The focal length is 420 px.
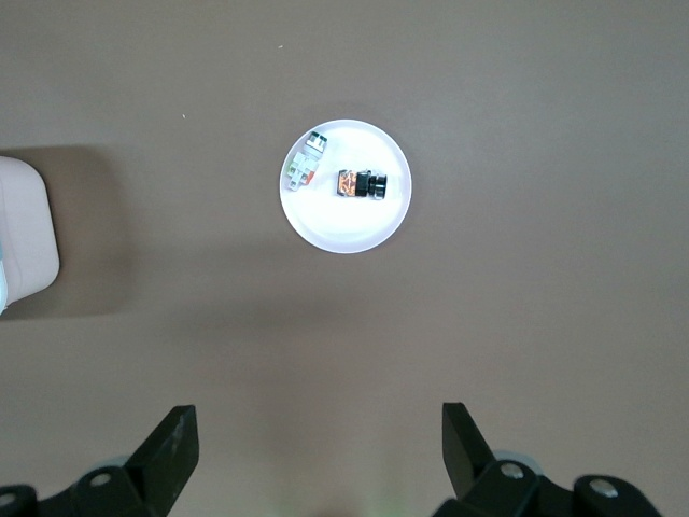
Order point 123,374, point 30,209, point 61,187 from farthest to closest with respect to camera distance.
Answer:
point 123,374
point 61,187
point 30,209

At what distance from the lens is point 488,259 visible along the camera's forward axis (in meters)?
0.606

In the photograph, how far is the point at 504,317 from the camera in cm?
62.0

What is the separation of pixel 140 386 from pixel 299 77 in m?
0.535

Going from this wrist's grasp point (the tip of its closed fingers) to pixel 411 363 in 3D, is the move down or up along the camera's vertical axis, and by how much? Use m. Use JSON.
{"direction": "down", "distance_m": 0.098}

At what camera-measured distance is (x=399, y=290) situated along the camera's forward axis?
0.619 meters

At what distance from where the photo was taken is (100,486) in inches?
3.97

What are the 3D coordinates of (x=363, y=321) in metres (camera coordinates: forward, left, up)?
(0.630, -0.025, -0.092)

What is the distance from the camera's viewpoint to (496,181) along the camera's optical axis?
586mm

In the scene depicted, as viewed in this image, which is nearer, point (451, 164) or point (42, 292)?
point (451, 164)

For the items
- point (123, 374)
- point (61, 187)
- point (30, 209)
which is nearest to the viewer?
point (30, 209)

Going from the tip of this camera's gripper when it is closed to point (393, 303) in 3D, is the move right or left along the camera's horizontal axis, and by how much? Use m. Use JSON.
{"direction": "right", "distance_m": 0.080}

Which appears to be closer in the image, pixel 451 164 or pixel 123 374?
pixel 451 164

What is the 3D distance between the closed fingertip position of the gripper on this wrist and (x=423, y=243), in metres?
0.466

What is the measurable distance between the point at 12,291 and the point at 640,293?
86.1 cm

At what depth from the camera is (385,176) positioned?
579 millimetres

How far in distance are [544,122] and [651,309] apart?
0.320 meters

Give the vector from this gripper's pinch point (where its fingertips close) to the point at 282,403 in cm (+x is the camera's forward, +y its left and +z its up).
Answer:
(49.5, 9.1, -16.7)

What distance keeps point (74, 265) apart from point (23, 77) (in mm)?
276

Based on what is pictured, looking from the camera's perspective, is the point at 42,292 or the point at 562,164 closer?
the point at 562,164

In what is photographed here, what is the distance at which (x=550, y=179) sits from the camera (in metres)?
0.582

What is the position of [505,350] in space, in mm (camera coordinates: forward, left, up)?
(629, -240, -137)

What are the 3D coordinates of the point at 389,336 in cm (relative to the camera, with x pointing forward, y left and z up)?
(63.2, -6.4, -11.6)

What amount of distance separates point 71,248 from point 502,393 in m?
0.697

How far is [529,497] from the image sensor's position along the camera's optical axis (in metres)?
0.095

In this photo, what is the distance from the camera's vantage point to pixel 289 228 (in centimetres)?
61.1

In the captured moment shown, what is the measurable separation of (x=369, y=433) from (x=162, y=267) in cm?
41.4
